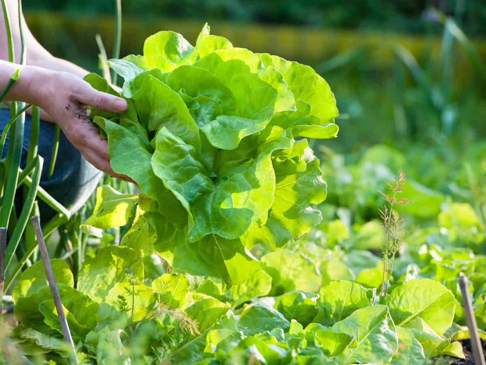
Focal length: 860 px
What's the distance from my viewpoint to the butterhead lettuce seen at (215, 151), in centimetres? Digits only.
106

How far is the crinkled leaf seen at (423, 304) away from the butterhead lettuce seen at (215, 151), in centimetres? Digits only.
36

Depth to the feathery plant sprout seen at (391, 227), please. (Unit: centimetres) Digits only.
111

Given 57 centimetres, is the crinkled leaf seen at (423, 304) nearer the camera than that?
no

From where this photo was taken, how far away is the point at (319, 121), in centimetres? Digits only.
109

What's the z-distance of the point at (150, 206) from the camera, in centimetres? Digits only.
107

